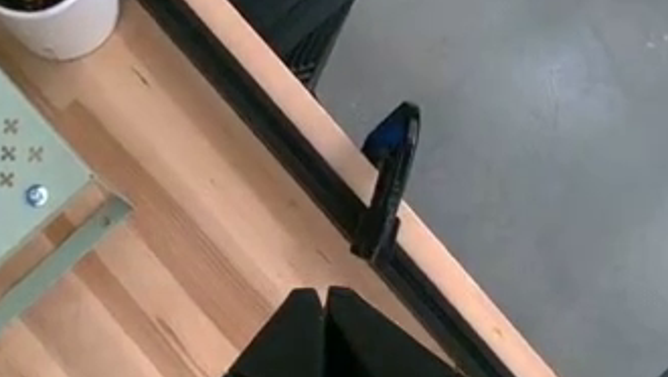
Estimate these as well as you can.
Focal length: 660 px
Operator: Let me check the distance from the point at <415, 240> to the point at <557, 49>. (Unit: m) Number only.
Robot: 1.08
Operator: which one is more distant the point at <341, 9> or the point at <415, 240>
Robot: point at <341, 9>
Operator: depth from camera for the point at <561, 140>
(Unit: m) Number only.
Robot: 1.35
Operator: Between the point at <660, 11> and the point at <100, 292>, how far is it (m)? Number only.
Robot: 1.36
Operator: Estimate the camera's range to the point at <557, 49>. (Unit: m) Number only.
Robot: 1.37
Operator: Estimate, in the real 3D scene, the distance from the point at <341, 9> to the point at <492, 112>. (Unit: m) Number only.
Robot: 0.61
